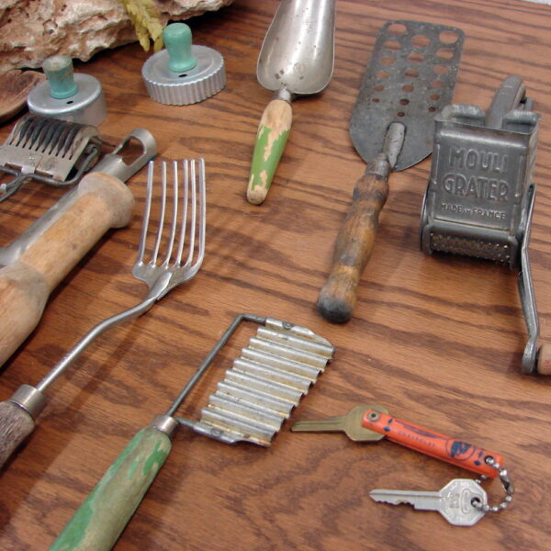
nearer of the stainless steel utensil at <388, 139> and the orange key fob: orange key fob
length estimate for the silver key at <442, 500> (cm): 5.7
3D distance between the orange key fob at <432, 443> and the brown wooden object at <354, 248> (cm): 12.6
